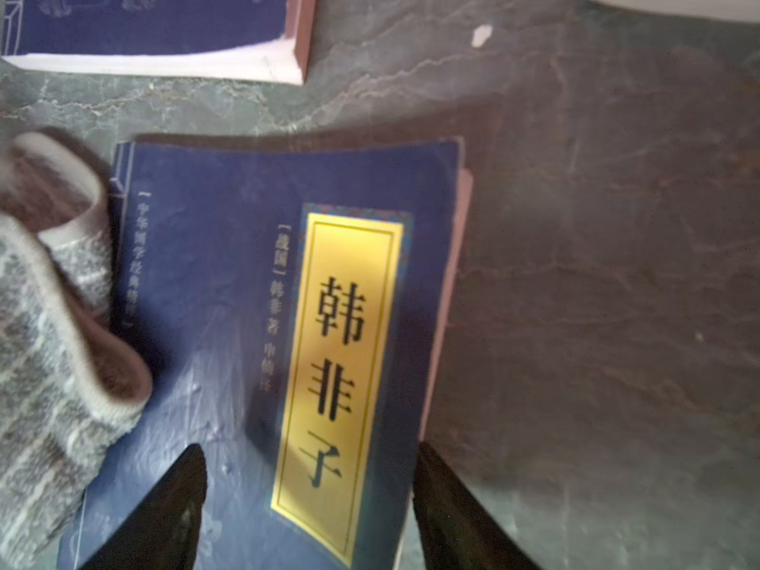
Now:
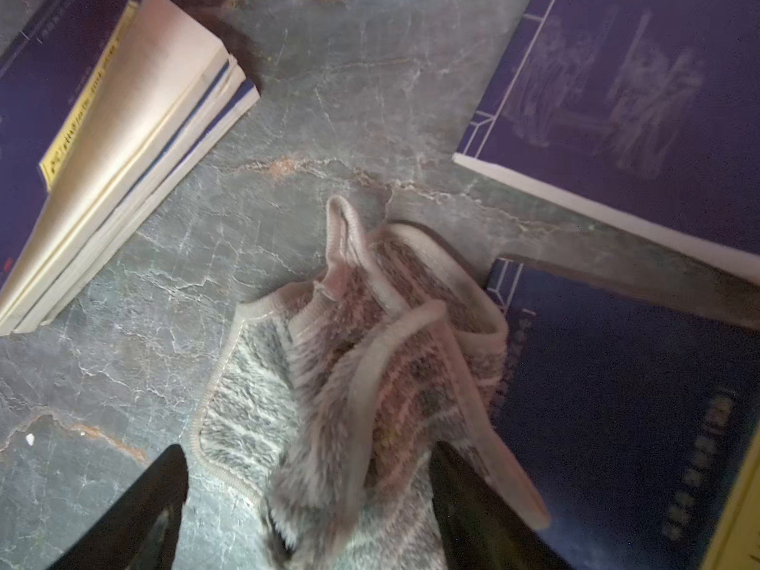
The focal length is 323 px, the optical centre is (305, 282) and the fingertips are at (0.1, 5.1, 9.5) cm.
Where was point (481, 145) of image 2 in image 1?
[17, 39]
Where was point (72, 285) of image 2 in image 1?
out of view
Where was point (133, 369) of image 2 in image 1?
out of view
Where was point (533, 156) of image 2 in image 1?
[65, 29]
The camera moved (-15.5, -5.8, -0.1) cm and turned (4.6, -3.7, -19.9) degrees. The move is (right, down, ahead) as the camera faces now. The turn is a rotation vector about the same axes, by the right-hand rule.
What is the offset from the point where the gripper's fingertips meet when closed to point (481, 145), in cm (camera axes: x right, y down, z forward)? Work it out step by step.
Match in image 1: (17, 39)
Lens distortion: small
Without the rotation = (17, 39) rotated by (-4.6, 3.7, 19.9) degrees = (151, 16)
Parallax in x = 151 - 481 = -330 px
Pixels from centre = 151 - 305 = -154 px
Depth = (focal length * move right - pixels from centre * move ahead) / parallax = (323 * (-15.5) - (-154) * (-0.1)) / (-330) = (-5006.5 - 15.4) / (-330) = -5021.9 / (-330) = 15.2 cm
Right of the camera: about 8.3 cm
Down from the camera: about -6.0 cm
From the fingertips = (right, down, depth) - fingertips = (8.3, -6.0, 15.2) - (0.1, 5.1, 9.5) = (8.2, -11.1, 5.7) cm
Between the fingers? no
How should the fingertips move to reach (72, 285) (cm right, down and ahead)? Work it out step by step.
Match in image 1: out of view, so can't triangulate
Depth: about 19.1 cm
Right of the camera = (x - centre x) * depth / focal length = (72 - 305) * 19.1 / 323 = -13.8 cm
Down from the camera = (y - centre y) * depth / focal length = (285 - 282) * 19.1 / 323 = 0.2 cm
From the fingertips = (right, down, depth) - fingertips = (-13.8, 0.2, 19.1) - (0.1, 5.1, 9.5) = (-13.9, -4.9, 9.6) cm
Between the fingers? no
